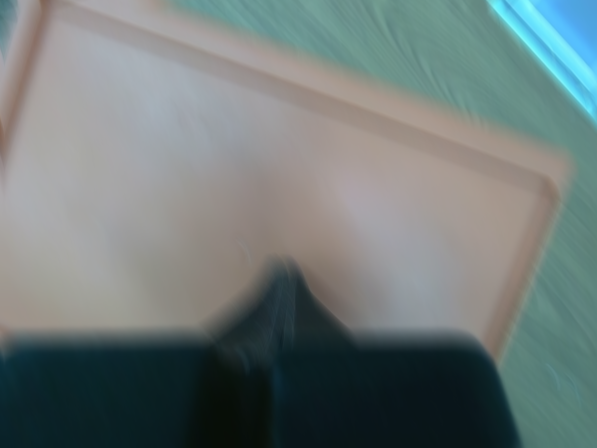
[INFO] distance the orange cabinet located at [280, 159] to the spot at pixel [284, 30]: 190 mm
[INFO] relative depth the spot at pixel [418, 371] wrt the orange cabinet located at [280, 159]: -104 mm
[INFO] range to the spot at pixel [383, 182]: 136 mm
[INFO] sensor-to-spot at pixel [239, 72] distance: 131 mm
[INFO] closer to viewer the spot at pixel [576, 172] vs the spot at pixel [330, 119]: the spot at pixel [330, 119]
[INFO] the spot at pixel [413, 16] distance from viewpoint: 280 mm
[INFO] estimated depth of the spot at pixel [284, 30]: 278 mm
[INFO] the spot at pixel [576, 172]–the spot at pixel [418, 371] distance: 341 mm
